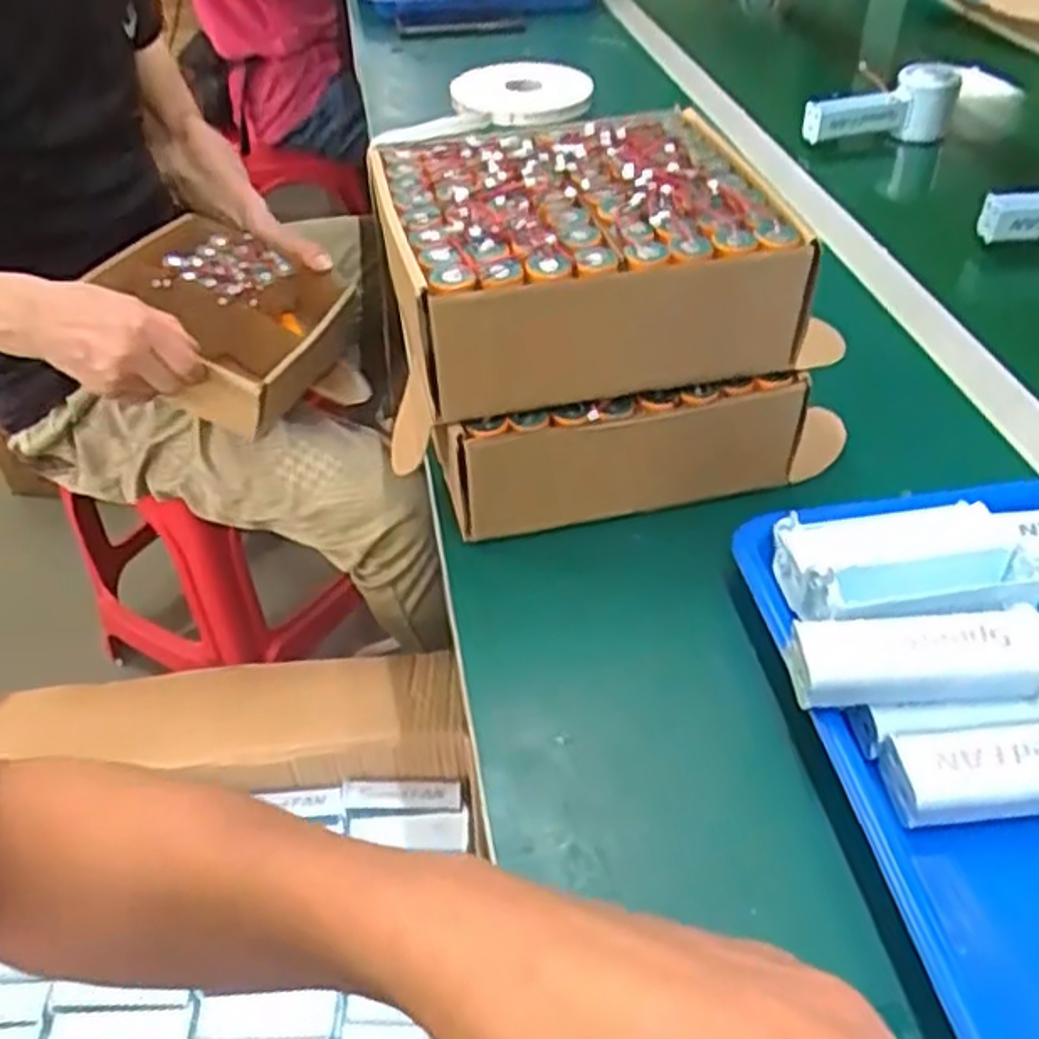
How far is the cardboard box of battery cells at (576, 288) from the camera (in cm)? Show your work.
Edge pixels: (393, 452), (844, 340)
Physical span ≈ 24.9 cm
Span in pixels = √((844 − 393)² + (452 − 340)²) = 465 px
Focal length ≈ 940 px
Distance from the camera = focal length × physical span ÷ span in pixels = 940 × 24.9 ÷ 465 = 50.3 cm
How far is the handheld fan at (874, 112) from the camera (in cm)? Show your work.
Edge pixels: (804, 107), (955, 105)
Physical span ≈ 14.1 cm
Span in pixels = √((955 − 804)² + (107 − 105)²) = 151 px
Distance from the camera = focal length × physical span ÷ span in pixels = 940 × 14.1 ÷ 151 = 87.8 cm
